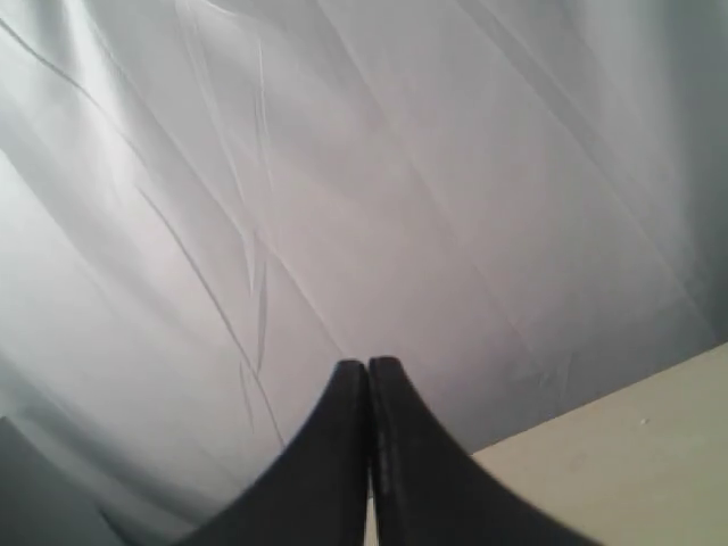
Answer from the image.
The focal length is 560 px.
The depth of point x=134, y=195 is 862 mm.
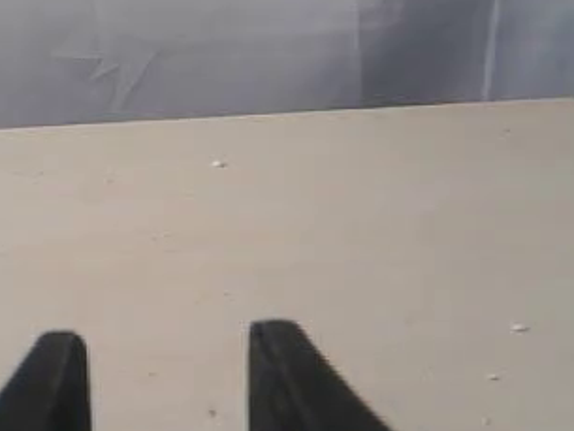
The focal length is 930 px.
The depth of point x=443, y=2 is 856 mm.
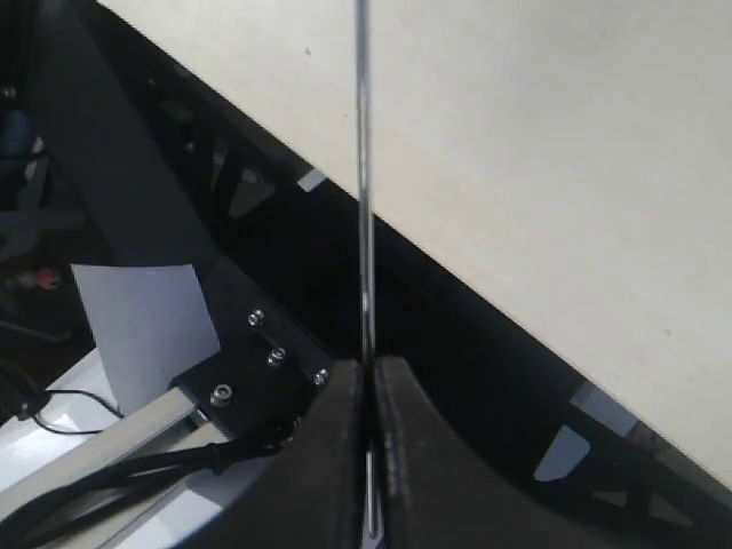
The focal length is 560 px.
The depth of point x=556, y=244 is 238 mm.
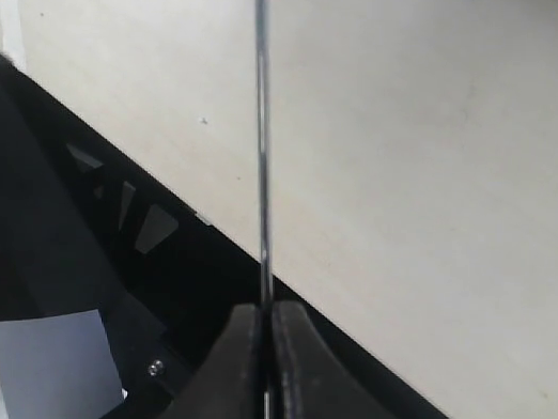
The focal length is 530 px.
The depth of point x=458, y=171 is 225 mm.
